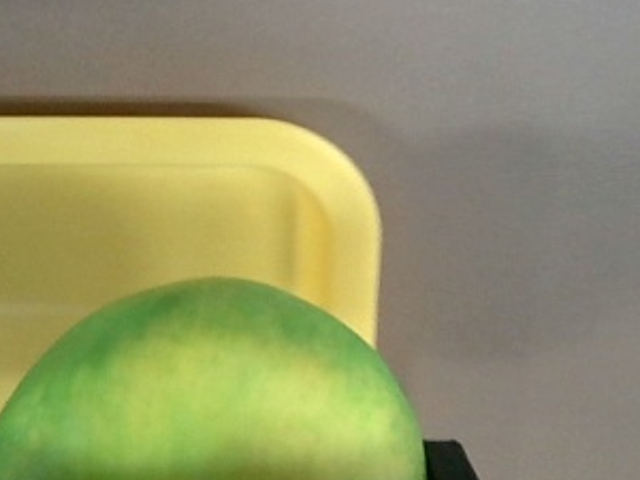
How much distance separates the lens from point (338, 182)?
23.3cm

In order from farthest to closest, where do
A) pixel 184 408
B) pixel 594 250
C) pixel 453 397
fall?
1. pixel 453 397
2. pixel 594 250
3. pixel 184 408

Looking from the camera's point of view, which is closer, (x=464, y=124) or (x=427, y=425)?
(x=464, y=124)

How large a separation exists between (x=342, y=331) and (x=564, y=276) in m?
0.161

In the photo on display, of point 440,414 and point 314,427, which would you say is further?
point 440,414

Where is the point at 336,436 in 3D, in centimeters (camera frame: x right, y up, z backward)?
(0.2, -2.9, -12.6)

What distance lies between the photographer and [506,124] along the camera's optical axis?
260mm

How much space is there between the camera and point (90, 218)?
26.6 centimetres

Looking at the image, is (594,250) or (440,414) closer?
(594,250)

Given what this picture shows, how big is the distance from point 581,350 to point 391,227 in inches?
3.22

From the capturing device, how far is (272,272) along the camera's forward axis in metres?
0.275

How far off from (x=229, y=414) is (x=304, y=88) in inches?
5.88

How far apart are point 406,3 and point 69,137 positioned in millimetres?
106

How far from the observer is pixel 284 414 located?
0.124 metres

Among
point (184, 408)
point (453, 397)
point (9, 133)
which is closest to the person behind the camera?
point (184, 408)

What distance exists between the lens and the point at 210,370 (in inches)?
4.93

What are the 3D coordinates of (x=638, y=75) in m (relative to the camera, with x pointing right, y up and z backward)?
(0.096, 0.050, -0.254)

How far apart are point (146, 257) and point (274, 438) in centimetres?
16.0

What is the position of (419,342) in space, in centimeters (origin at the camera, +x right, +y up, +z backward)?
(3.4, -3.5, -29.3)

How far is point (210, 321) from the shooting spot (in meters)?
0.132

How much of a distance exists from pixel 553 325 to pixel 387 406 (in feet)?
0.559

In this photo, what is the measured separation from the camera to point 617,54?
0.251 meters

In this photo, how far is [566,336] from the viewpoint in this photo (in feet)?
0.963
